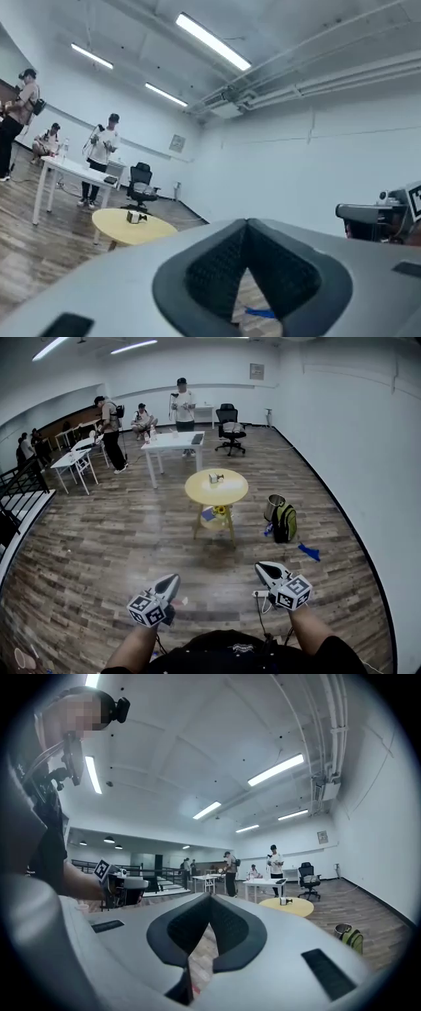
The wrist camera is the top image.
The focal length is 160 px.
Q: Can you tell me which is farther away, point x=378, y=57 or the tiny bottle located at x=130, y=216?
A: Point x=378, y=57
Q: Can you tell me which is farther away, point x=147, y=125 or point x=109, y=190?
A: Point x=147, y=125
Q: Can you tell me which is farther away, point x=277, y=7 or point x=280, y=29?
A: Point x=280, y=29
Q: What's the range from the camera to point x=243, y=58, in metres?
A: 2.09 m
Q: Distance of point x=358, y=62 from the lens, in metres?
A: 1.75 m
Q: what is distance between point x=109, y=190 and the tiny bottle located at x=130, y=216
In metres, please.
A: 1.04 m
